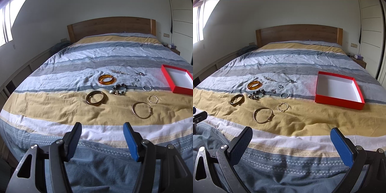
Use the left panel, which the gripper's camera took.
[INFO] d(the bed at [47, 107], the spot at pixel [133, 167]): 38.2 centimeters
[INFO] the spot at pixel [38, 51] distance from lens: 135.2 centimeters
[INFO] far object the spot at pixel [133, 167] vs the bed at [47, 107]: the bed at [47, 107]
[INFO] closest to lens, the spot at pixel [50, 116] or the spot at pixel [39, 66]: the spot at pixel [50, 116]
